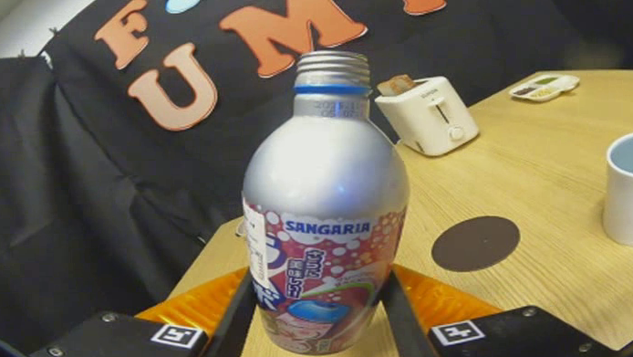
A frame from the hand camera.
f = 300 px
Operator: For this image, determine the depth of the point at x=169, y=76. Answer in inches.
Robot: Around 33.1 inches.
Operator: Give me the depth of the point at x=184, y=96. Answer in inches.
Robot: It's 34.3 inches away.
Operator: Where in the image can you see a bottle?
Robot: x=325, y=217
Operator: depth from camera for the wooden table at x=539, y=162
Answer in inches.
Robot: Roughly 12.1 inches from the viewpoint.
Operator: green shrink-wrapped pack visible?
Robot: nope
